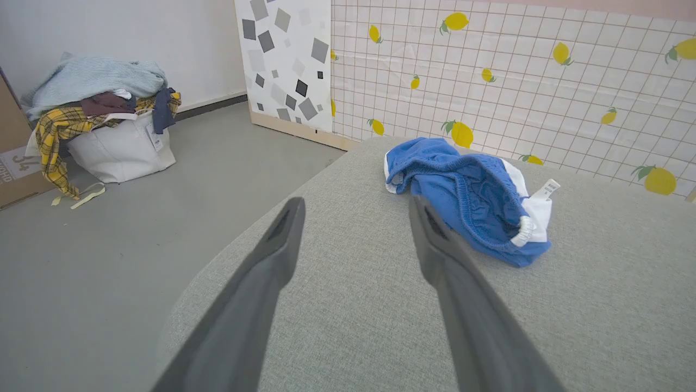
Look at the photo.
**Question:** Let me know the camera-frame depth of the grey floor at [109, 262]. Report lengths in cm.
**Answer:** About 75.2 centimetres

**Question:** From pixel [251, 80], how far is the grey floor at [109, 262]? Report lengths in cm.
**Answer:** About 100.1 centimetres

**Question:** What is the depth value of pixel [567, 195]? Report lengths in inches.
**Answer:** About 14.2 inches

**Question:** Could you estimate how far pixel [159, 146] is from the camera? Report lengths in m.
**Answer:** About 1.093 metres

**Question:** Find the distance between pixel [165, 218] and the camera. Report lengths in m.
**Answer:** About 0.908 metres

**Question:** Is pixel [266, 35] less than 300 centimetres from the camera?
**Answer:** Yes

